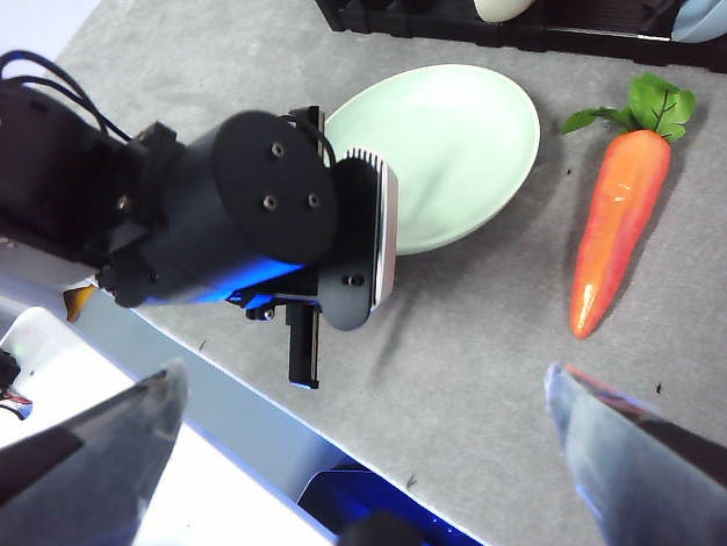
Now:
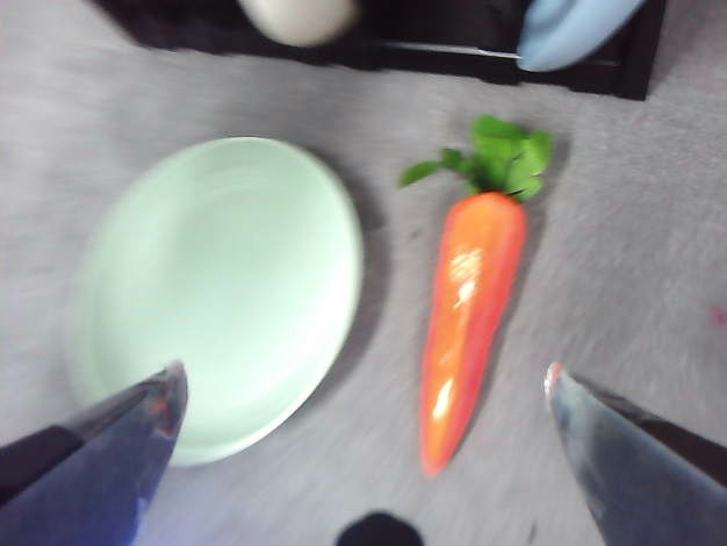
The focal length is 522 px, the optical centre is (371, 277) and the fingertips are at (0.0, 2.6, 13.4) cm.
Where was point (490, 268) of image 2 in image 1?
[641, 185]
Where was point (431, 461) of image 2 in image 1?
[578, 329]
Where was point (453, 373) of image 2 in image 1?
[603, 261]
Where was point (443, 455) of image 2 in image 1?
[587, 326]
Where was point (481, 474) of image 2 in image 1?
[617, 345]
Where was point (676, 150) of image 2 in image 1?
out of view
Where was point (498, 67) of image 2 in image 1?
[651, 49]
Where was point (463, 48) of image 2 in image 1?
[623, 33]
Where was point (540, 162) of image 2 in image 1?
[686, 114]
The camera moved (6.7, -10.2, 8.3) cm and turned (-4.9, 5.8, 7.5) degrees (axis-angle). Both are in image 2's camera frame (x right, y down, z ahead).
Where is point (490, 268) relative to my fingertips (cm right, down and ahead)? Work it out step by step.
In image 1: (641, 185)
Lens distortion: small
With the camera's turn undone = (641, 185) rotated by (4.9, -5.8, -7.5) degrees = (566, 113)
Shift in y = 113 - 268 = -155 px
Pixels from centre = 113 - 277 = -164 px
Depth = (focal length · move down - pixels from centre · move ahead) / shift = (522 · (-10.2) - (-164) · 8.3) / (-155) = (-5324.4 - (-1361.2)) / (-155) = -3963.2 / (-155) = 25.6 cm
Right of the camera = (x - centre x) · depth / focal length = (490 - 371) · 25.6 / 522 = 5.8 cm
Down from the camera = (y - centre y) · depth / focal length = (268 - 277) · 25.6 / 522 = -0.4 cm
Offset = (right, down, depth) - fingertips = (5.8, -0.4, 25.6) - (0.0, 2.6, 13.4) = (5.8, -3.0, 12.2) cm
Would closing now pinch that exact spot? no
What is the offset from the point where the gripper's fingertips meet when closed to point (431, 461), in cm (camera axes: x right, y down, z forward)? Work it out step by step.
In image 1: (578, 329)
Lens distortion: small
With the camera's turn undone = (578, 329) rotated by (4.9, -5.8, -7.5) degrees = (521, 260)
Shift in y = 260 - 461 = -201 px
Pixels from centre = 260 - 277 = -17 px
Depth = (focal length · move down - pixels from centre · move ahead) / shift = (522 · (-10.2) - (-17) · 8.3) / (-201) = (-5324.4 - (-141.1)) / (-201) = -5183.3 / (-201) = 25.8 cm
Right of the camera = (x - centre x) · depth / focal length = (431 - 371) · 25.8 / 522 = 3.0 cm
Down from the camera = (y - centre y) · depth / focal length = (461 - 277) · 25.8 / 522 = 9.1 cm
Offset = (right, down, depth) - fingertips = (3.0, 9.1, 25.8) - (0.0, 2.6, 13.4) = (3.0, 6.5, 12.4) cm
Would closing now pinch that exact spot? no
